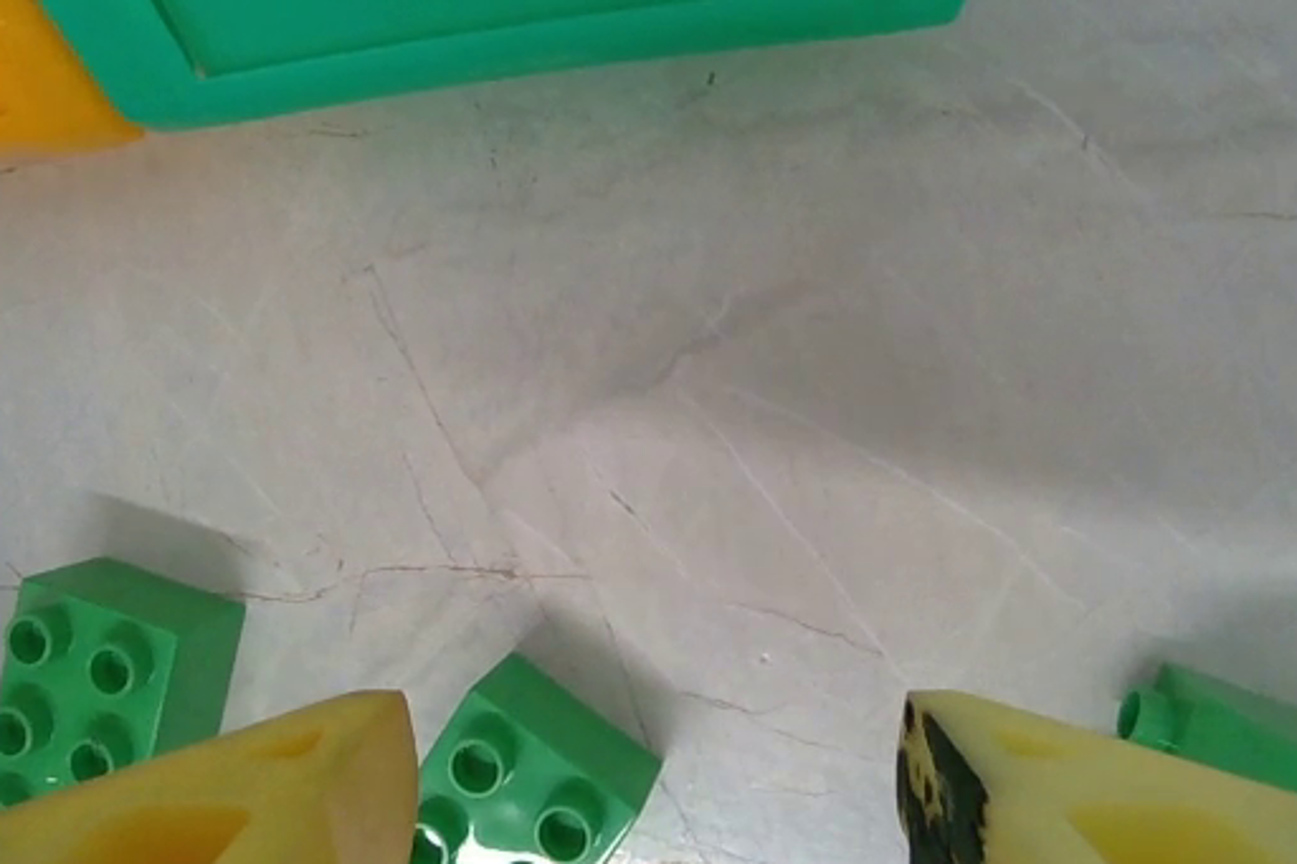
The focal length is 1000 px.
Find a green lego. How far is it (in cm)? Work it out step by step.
Pixel: (120, 654)
Edge pixels: (2, 679), (218, 721)
Size in the image = √((218 − 2)² + (721 − 679)²) = 220 px
True size ≈ 3.6 cm
Depth = focal length × true size ÷ size in the image = 1000 × 3.6 ÷ 220 = 16.4 cm
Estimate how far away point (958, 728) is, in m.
0.079
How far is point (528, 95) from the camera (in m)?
0.168
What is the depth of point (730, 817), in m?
0.162
